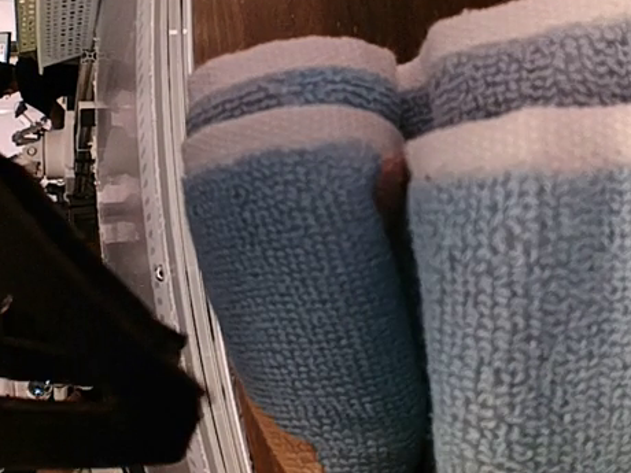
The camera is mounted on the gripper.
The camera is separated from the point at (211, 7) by 18 centimetres.
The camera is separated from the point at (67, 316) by 7 centimetres.
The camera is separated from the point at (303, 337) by 6 centimetres.
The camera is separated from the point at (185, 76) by 22 centimetres.
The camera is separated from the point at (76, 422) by 7 centimetres.
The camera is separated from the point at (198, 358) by 24 centimetres.
